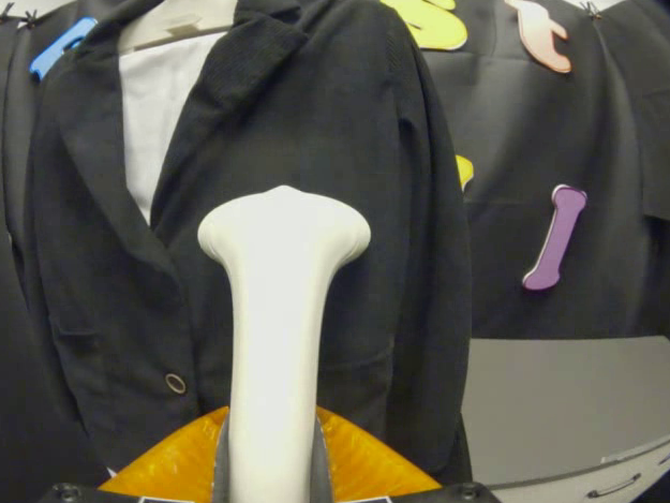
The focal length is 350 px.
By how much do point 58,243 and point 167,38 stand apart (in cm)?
25.4

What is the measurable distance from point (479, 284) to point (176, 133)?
2.368 feet

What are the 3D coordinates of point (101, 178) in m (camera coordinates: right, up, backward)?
(-0.180, 0.070, -0.221)

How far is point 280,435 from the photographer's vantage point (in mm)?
99

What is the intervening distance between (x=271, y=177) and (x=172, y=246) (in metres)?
0.097

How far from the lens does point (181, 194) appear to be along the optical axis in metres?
0.237

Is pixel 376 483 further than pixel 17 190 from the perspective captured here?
No

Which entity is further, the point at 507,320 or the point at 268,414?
the point at 507,320

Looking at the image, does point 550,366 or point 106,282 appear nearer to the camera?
point 106,282

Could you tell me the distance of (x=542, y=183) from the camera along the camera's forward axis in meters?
0.688

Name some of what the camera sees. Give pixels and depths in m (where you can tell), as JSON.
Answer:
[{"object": "jacket button", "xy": [175, 383], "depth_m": 0.250}, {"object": "drawer handle", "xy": [614, 486]}, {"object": "white shirt", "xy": [152, 114], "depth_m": 0.239}, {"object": "cream hanger", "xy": [180, 11]}, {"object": "black jacket", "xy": [319, 139], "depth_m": 0.246}, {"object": "garment steamer", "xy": [277, 354], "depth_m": 0.119}]

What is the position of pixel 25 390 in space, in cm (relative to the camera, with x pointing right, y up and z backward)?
(-86.9, -45.5, -60.1)

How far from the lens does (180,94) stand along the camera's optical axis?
235 millimetres

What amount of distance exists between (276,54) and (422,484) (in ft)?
0.974

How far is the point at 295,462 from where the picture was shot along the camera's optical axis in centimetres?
9.3

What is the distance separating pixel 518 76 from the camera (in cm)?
62.0

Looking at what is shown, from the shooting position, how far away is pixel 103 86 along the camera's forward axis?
227 mm

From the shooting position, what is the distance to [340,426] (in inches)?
4.56
